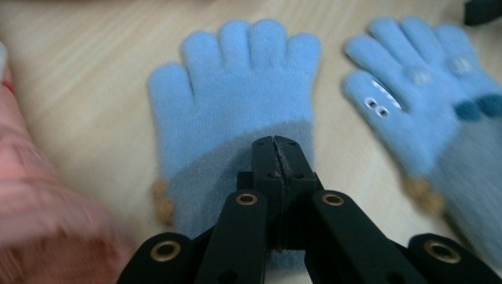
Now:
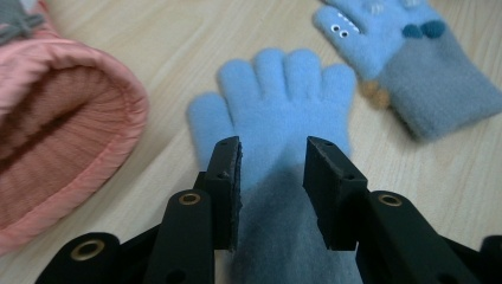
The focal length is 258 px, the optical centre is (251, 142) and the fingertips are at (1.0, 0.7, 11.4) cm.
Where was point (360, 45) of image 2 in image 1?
[404, 128]
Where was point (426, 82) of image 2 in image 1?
[495, 188]
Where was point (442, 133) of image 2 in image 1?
out of view
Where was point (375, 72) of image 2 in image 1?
[425, 169]
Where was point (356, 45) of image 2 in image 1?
[399, 128]
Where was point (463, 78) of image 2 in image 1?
out of view
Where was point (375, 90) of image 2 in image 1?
[425, 192]
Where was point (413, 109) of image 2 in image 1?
[482, 229]
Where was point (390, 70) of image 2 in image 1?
[444, 168]
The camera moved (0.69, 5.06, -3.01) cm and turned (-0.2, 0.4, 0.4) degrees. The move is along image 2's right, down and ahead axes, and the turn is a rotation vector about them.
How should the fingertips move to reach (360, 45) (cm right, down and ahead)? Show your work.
Same point in image 1: (404, 128)
Lens distortion: small
Corrected for the turn = (404, 128) rotated by (0.2, -0.4, -0.4) degrees = (402, 126)
Shift in y = 126 − 45 = 81 px
Pixels from centre = 126 − 142 = -16 px
Depth = (focal length × move down − pixels from centre × move ahead) ÷ shift = (258 × 5.06 − (-16) × (-3.01)) ÷ 81 = (1305.48 − 48.16) ÷ 81 = 1257.32 ÷ 81 = 15.5 cm
Right of the camera = (x − centre x) × depth ÷ focal length = (360 − 251) × 15.5 ÷ 258 = 6.5 cm
Down from the camera = (y − centre y) × depth ÷ focal length = (45 − 142) × 15.5 ÷ 258 = -5.8 cm
Offset = (right, down, depth) − fingertips = (6.5, -5.8, 15.5) − (1.0, 0.7, 11.4) = (5.5, -6.5, 4.1) cm
Between the fingers? no
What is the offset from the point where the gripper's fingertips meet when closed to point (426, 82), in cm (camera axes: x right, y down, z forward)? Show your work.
Same point in image 1: (495, 188)
Lens distortion: small
Corrected for the turn = (495, 188) rotated by (0.2, -0.4, -0.4) degrees = (492, 185)
Shift in y = 185 − 82 = 103 px
Pixels from centre = 185 − 142 = 43 px
Depth = (focal length × move down − pixels from centre × move ahead) ÷ shift = (258 × 5.06 − 43 × (-3.01)) ÷ 103 = (1305.48 − (-129.43)) ÷ 103 = 1434.91 ÷ 103 = 13.9 cm
Right of the camera = (x − centre x) × depth ÷ focal length = (426 − 251) × 13.9 ÷ 258 = 9.4 cm
Down from the camera = (y − centre y) × depth ÷ focal length = (82 − 142) × 13.9 ÷ 258 = -3.2 cm
Offset = (right, down, depth) − fingertips = (9.4, -3.2, 13.9) − (1.0, 0.7, 11.4) = (8.4, -3.9, 2.5) cm
Between the fingers? no
